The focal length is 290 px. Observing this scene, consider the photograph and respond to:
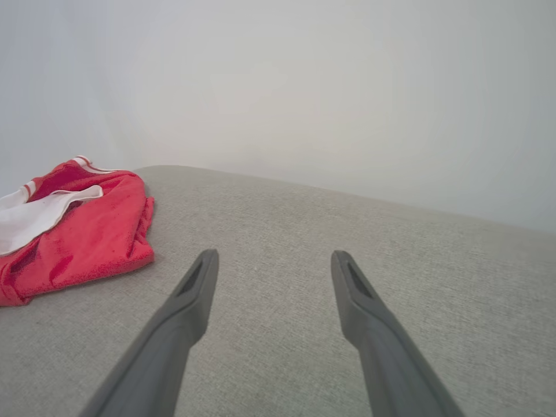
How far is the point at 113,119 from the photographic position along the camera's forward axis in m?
0.843

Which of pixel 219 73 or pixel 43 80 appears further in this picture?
pixel 43 80

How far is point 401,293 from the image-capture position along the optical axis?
0.215 meters

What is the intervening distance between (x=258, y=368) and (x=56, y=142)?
93.7 centimetres

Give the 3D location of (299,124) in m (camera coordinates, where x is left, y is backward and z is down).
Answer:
(-0.041, -0.549, -0.161)

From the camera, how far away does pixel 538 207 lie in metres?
0.420

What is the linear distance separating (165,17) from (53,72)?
1.398ft

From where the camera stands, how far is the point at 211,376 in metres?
0.178

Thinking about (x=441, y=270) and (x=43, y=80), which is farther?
(x=43, y=80)

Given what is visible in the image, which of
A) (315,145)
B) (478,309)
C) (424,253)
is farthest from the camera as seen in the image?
(315,145)

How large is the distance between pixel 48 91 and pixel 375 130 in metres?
0.866

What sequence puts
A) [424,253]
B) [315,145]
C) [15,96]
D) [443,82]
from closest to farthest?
1. [424,253]
2. [443,82]
3. [315,145]
4. [15,96]

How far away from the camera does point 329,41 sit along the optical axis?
1.481 ft

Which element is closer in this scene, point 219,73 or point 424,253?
point 424,253

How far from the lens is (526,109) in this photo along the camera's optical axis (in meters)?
0.375

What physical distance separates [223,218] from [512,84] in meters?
0.410

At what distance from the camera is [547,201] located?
0.411m

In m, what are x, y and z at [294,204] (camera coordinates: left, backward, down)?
(-0.020, -0.347, -0.004)

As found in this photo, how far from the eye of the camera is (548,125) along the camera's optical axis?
1.218 ft

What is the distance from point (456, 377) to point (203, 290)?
0.159 m

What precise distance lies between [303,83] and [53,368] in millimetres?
500

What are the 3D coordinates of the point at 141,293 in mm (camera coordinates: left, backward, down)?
(118, -244, 73)

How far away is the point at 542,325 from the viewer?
0.597 ft
